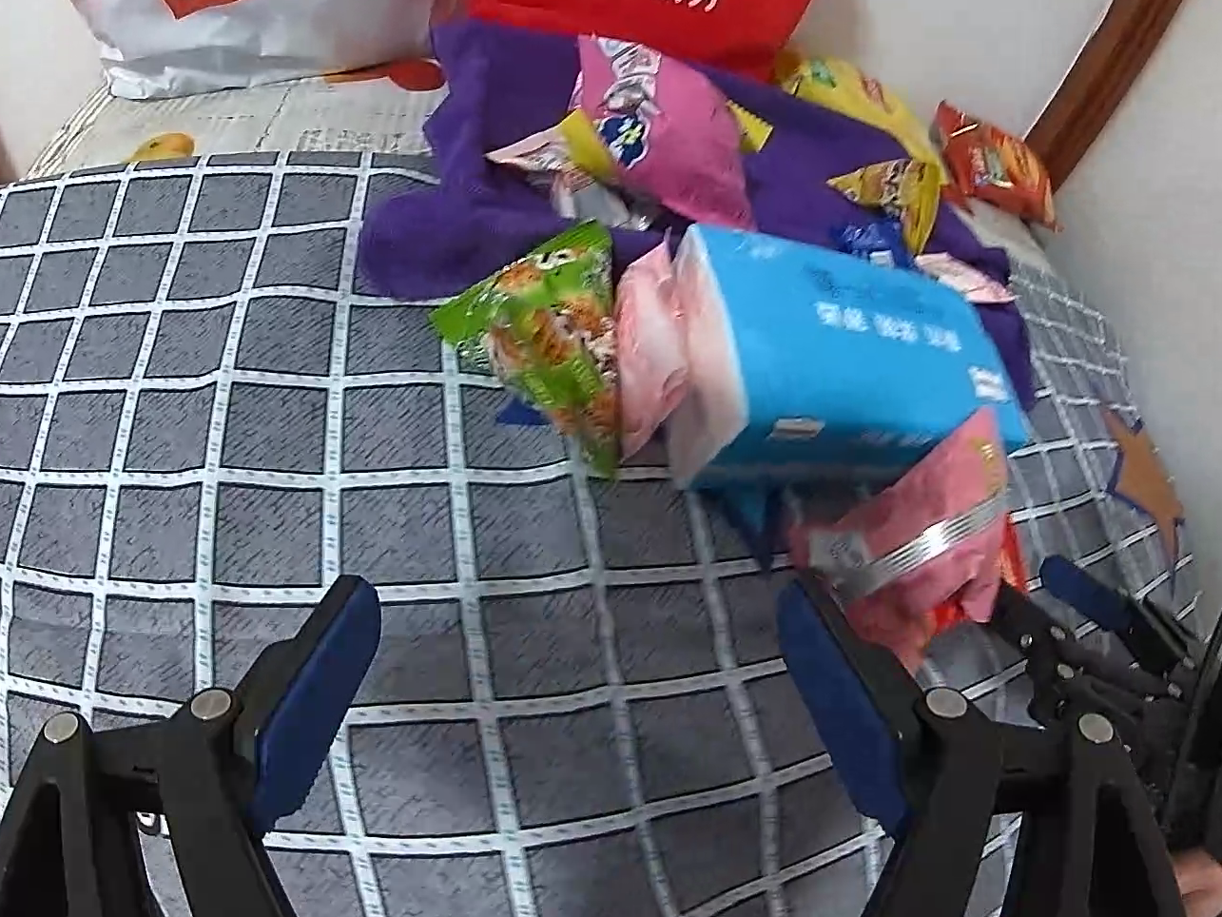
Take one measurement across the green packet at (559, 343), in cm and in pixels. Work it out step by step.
Actual size ≈ 6.8 cm
Edges: (511, 264), (618, 440)
Size in the image = √((618 − 511)² + (440 − 264)²) = 206 px
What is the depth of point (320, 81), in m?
0.302
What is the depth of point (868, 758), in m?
0.067
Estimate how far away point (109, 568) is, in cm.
14.1
